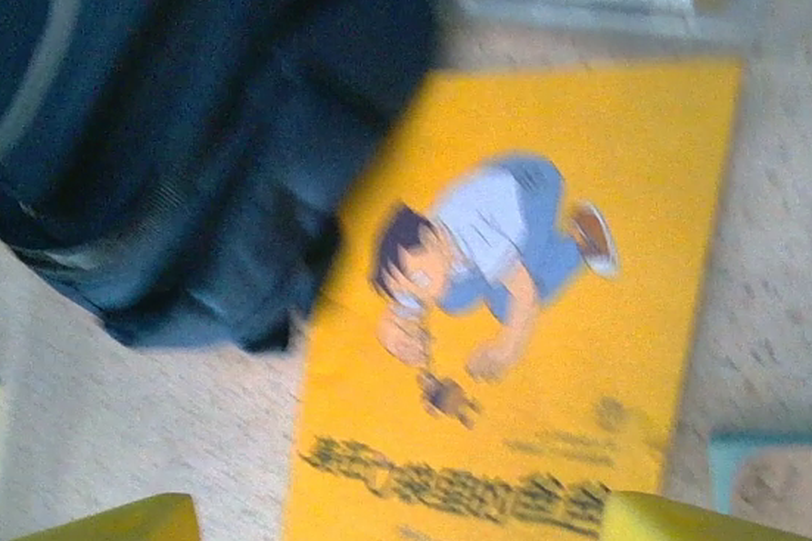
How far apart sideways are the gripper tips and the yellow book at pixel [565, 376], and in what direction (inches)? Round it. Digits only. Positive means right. 2
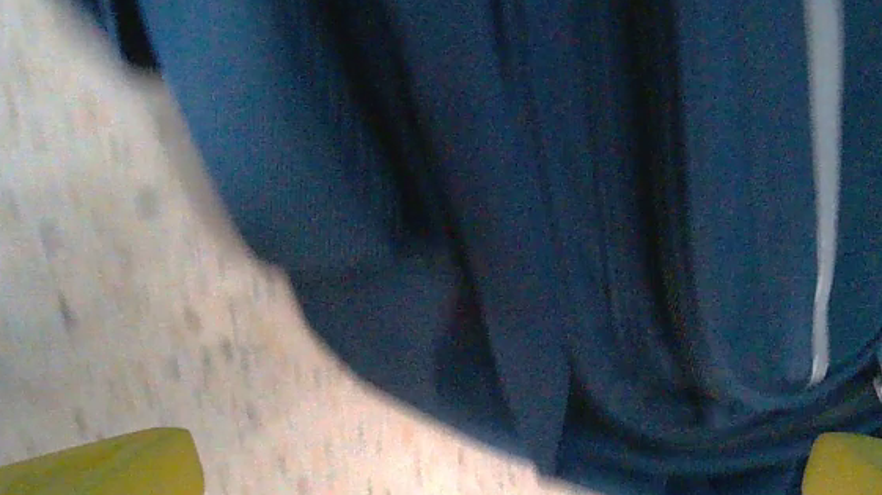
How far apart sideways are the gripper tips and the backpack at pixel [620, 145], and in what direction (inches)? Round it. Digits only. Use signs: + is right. 1
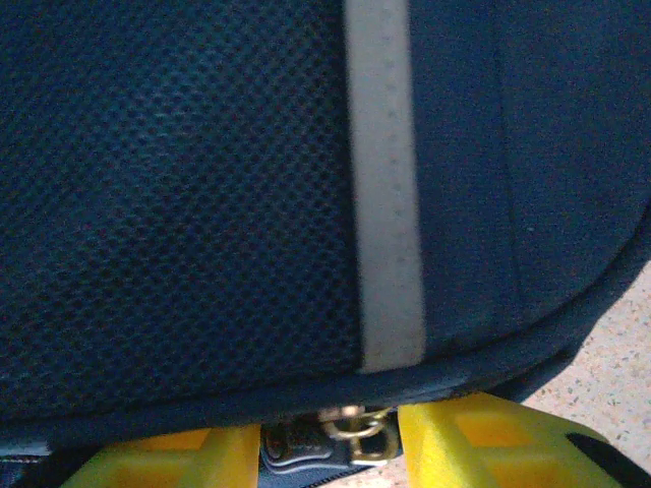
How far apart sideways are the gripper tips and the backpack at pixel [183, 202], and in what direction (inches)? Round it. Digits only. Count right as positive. -1
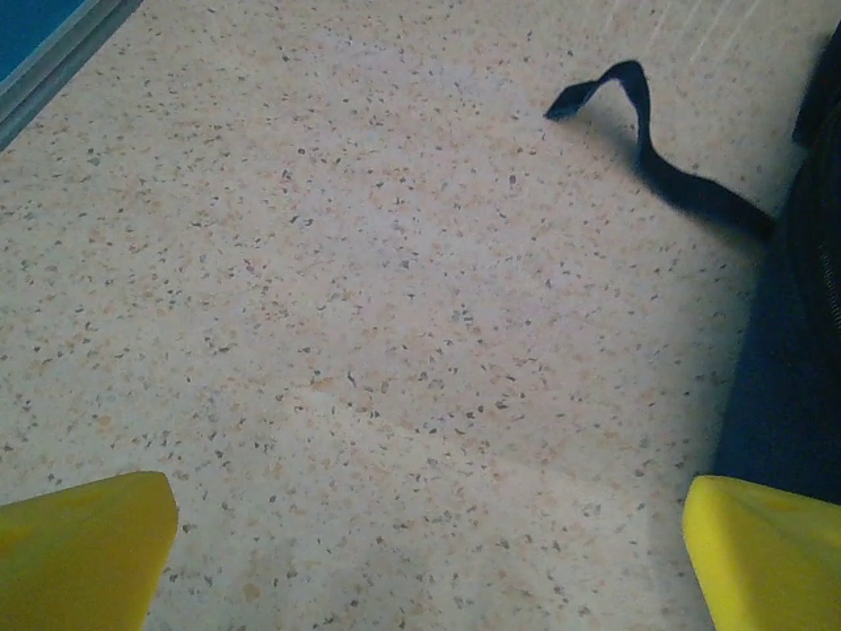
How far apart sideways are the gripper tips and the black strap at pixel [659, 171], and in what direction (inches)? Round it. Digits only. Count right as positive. 4
